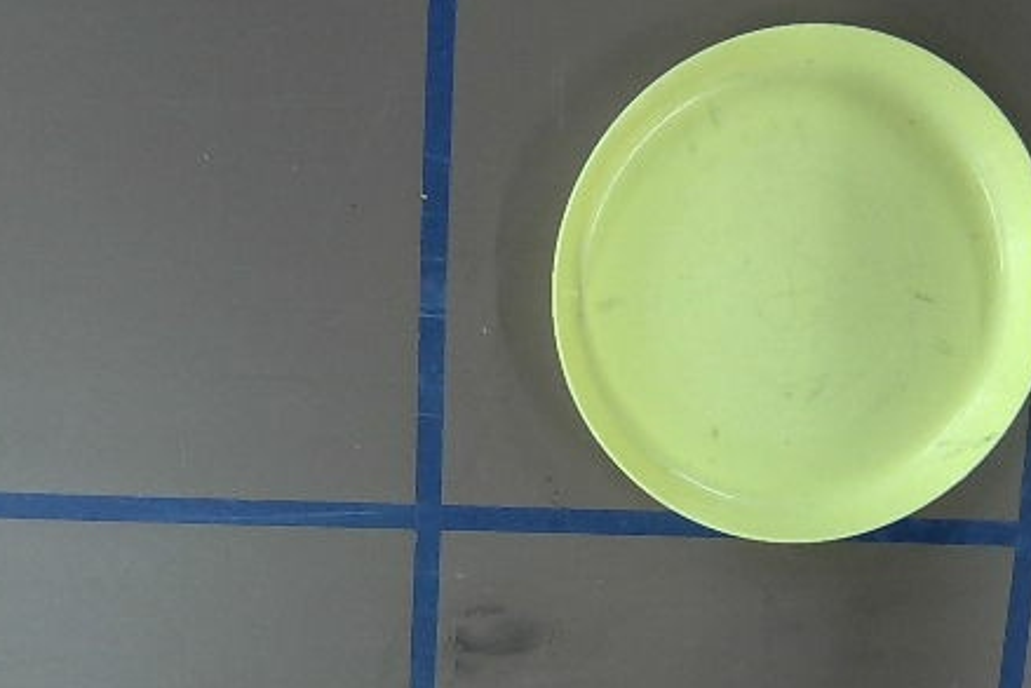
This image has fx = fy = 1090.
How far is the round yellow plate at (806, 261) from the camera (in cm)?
39.1
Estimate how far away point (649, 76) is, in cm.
39.4
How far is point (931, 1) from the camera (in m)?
0.394
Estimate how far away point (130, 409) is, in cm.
40.5
